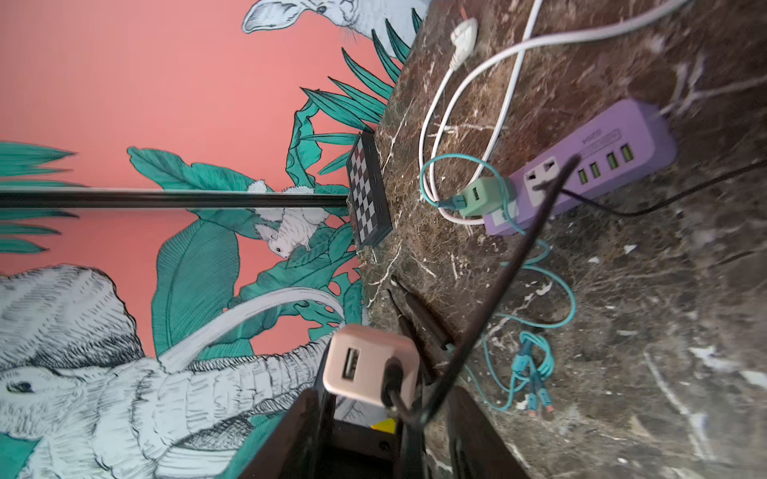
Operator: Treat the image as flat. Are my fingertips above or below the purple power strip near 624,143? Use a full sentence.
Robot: The fingertips appear below the purple power strip near 624,143 in the image.
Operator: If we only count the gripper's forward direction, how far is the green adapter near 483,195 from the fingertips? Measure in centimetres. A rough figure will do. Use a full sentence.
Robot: The forward offset of the green adapter near 483,195 from the gripper's fingertips along the gripper's pointing direction is 20 centimetres.
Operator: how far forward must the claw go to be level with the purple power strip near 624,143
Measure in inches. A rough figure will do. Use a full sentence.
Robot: Looking down the gripper's axis, the fingertips are behind the purple power strip near 624,143 by 6 inches.
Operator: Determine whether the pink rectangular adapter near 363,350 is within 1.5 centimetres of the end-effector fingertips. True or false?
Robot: False.
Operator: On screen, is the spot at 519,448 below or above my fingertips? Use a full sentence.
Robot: The spot at 519,448 appears below the fingertips in the 2D image.
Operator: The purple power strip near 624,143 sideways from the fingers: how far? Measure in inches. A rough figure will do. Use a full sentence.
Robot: Centering the tool tip on the purple power strip near 624,143 calls for a sideways translation of 7 inches right.
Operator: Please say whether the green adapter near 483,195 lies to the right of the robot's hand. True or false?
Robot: True.
